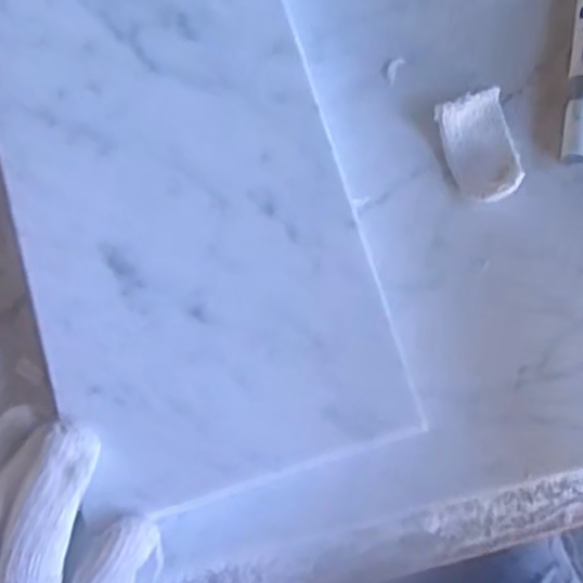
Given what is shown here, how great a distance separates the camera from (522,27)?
41.1cm

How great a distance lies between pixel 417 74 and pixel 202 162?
12.3cm

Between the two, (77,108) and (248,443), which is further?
(77,108)

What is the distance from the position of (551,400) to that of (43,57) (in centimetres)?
29.5

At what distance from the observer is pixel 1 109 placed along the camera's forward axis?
399 mm

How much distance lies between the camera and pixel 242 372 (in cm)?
36.3

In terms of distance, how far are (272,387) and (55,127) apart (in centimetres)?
16.2

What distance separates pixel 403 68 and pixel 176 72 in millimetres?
116

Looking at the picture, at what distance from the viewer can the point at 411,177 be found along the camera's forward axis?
1.314ft

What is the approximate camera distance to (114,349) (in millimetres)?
370

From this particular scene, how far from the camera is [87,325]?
374 millimetres

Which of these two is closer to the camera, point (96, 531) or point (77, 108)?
point (96, 531)

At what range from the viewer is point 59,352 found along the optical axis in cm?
37.3

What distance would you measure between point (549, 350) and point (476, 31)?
170mm

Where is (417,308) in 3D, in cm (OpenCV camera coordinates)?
(6.3, 0.8, 39.4)

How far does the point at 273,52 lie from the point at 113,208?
0.352ft

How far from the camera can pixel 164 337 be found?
0.37 m

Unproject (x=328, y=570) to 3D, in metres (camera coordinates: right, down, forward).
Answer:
(0.019, 0.131, 0.385)

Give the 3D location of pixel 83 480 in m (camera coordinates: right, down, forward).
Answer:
(-0.085, 0.078, 0.347)

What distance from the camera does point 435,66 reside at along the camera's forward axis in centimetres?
41.2
